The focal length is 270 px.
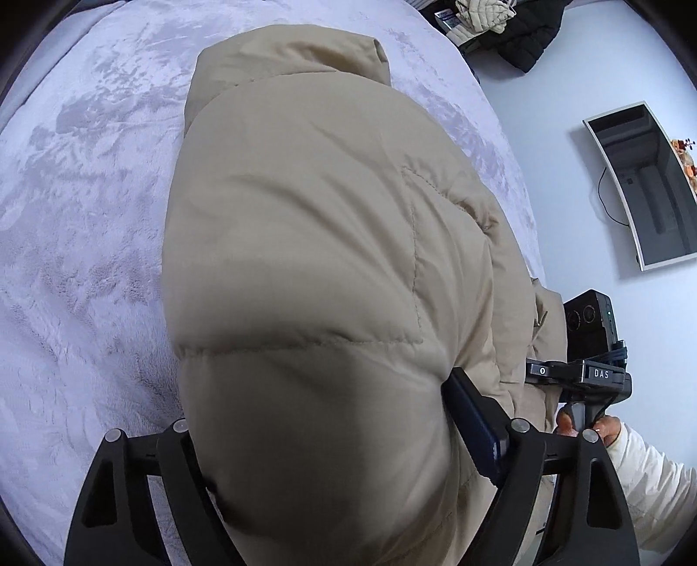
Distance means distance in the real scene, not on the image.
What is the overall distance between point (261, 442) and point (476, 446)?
69mm

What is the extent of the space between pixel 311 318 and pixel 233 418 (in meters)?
0.036

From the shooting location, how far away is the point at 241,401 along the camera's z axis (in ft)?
0.212

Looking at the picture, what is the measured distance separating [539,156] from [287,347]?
4.973ft

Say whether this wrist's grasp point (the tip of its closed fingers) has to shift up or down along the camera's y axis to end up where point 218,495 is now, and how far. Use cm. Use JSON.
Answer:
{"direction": "down", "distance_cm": 2.9}

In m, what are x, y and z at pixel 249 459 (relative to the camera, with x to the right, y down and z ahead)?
(-0.028, 0.045, 0.061)

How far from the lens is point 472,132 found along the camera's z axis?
424 mm

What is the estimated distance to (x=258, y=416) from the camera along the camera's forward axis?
0.064 m

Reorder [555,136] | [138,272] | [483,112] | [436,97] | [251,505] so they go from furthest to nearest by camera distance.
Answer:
[555,136] > [483,112] > [436,97] > [138,272] > [251,505]

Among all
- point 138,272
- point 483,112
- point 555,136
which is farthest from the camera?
point 555,136

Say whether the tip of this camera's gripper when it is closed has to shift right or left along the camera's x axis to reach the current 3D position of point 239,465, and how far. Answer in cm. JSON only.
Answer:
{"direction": "left", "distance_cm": 3.1}

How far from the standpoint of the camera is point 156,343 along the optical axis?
12.5 centimetres

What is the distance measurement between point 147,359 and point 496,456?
0.568 feet

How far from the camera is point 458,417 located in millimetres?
89

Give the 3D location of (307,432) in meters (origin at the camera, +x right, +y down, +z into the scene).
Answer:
(-0.012, 0.037, 0.065)

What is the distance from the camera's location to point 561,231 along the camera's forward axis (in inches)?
35.47

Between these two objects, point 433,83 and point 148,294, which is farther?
point 433,83

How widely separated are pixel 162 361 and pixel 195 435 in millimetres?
85

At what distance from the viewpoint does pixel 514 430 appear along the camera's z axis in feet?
0.220

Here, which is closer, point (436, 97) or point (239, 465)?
point (239, 465)

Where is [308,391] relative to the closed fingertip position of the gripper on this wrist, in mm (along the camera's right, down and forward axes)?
(-11, -10, -63)

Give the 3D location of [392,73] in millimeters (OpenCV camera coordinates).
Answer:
(69, -370, 325)

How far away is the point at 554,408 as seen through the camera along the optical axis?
0.555ft

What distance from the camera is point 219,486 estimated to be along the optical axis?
6.1cm

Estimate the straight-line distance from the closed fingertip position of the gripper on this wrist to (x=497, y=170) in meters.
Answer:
0.515

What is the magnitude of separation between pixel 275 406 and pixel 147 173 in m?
0.174
